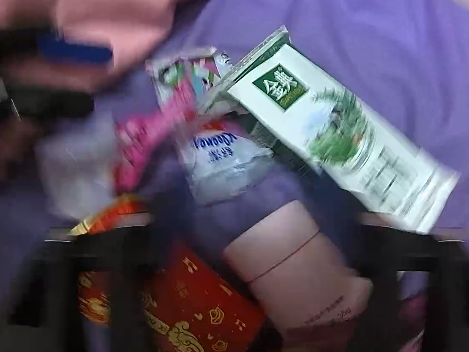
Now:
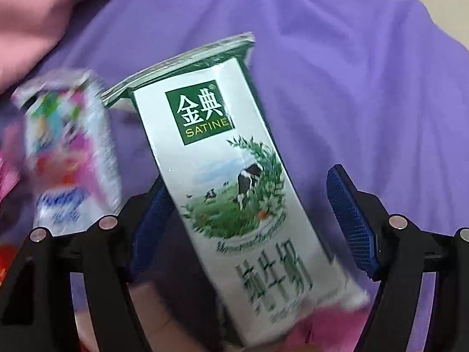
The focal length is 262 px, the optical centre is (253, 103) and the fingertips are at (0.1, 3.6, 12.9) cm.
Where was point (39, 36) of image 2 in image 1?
[155, 26]
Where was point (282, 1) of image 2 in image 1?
out of view
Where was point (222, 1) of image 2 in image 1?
out of view
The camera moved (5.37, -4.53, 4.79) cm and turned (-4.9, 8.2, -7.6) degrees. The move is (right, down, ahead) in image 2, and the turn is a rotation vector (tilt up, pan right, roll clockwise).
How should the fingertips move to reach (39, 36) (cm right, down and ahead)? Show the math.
Same point in image 1: (155, 26)
Lens distortion: too large to triangulate
Depth ≈ 13.9 cm
Right of the camera ≈ -15.7 cm
Down from the camera ≈ -4.9 cm
Offset = (right, down, depth) − fingertips = (-15.7, -4.9, 13.9) − (0.1, 3.6, 12.9) = (-15.8, -8.5, 1.0) cm
Between the fingers? no
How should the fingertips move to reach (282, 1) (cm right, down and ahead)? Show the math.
Same point in image 1: out of view, so can't triangulate
Depth ≈ 19.4 cm
Right of the camera ≈ 2.3 cm
Down from the camera ≈ -8.0 cm
Offset = (right, down, depth) − fingertips = (2.3, -8.0, 19.4) − (0.1, 3.6, 12.9) = (2.2, -11.6, 6.5) cm
Between the fingers? no
